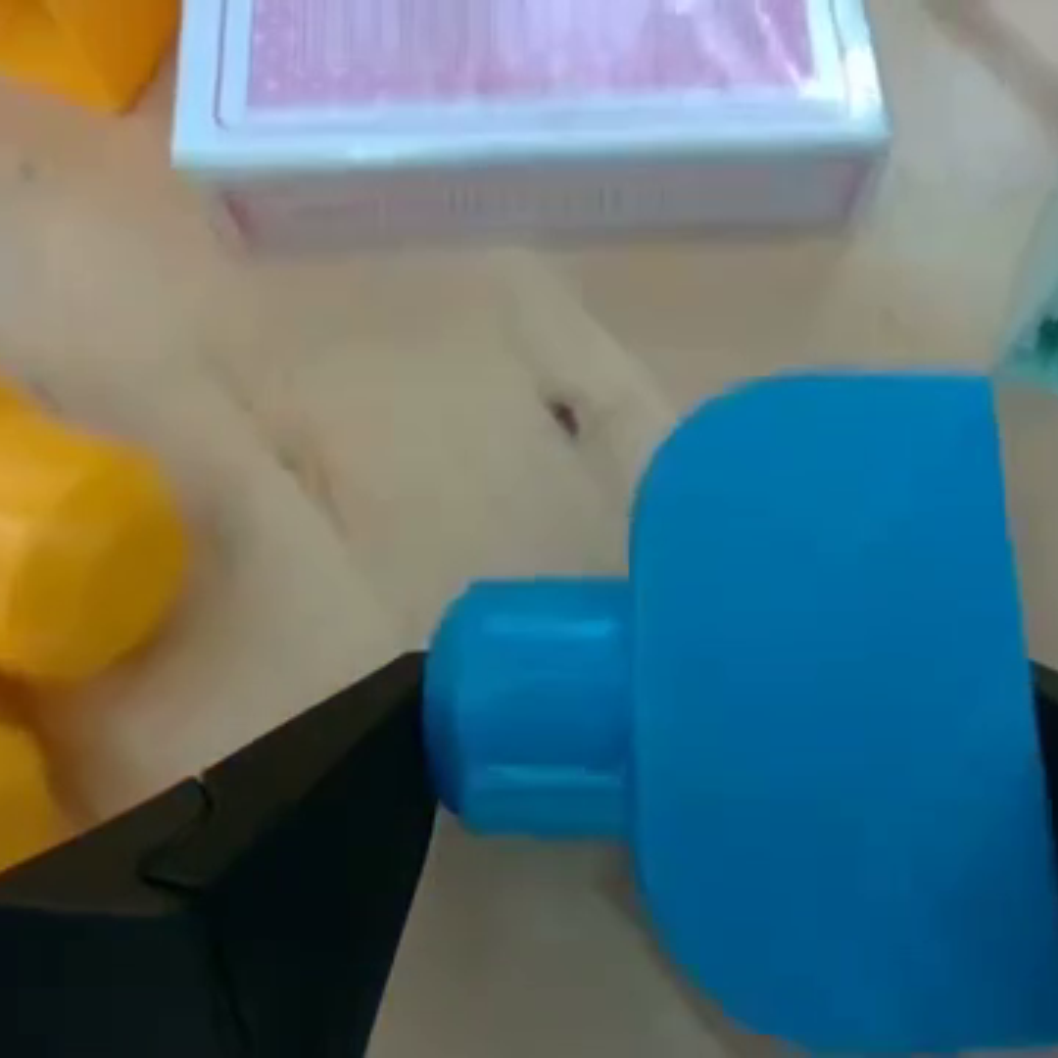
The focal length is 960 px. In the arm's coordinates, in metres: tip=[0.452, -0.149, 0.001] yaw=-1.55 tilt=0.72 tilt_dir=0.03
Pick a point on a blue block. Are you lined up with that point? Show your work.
Blue block: at (839, 706)
Spot straight below the gripper: (722, 703)
Error right in the image ≈ 0.009 m
Error up in the image ≈ -0.005 m
Image right, in the arm's axes = (cos(yaw), sin(yaw)) = (cos(-1.55), sin(-1.55)) = (0.021, -1.000)
Image up, in the arm's axes = (-sin(yaw), cos(yaw)) = (1.000, 0.021)
Move = error right * image right + error up * image up = 0.009 * (0.021, -1.000) + (-0.005) * (1.000, 0.021) = (-0.005, -0.009) m
Target = tip + move = (0.452, -0.149) + (-0.005, -0.009) = (0.447, -0.158) m
Length of the move = sqrt((-0.005)^2 + (-0.009)^2) = 0.010 m
Lined up (within 0.02 m)? 0.010 < 0.02, so yes
